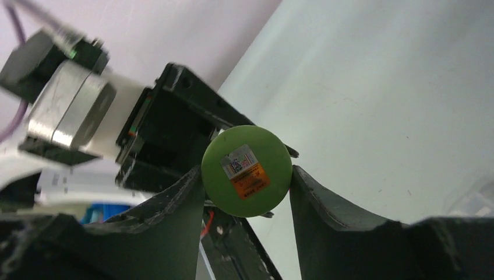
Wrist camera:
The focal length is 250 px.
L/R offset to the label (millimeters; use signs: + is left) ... 2
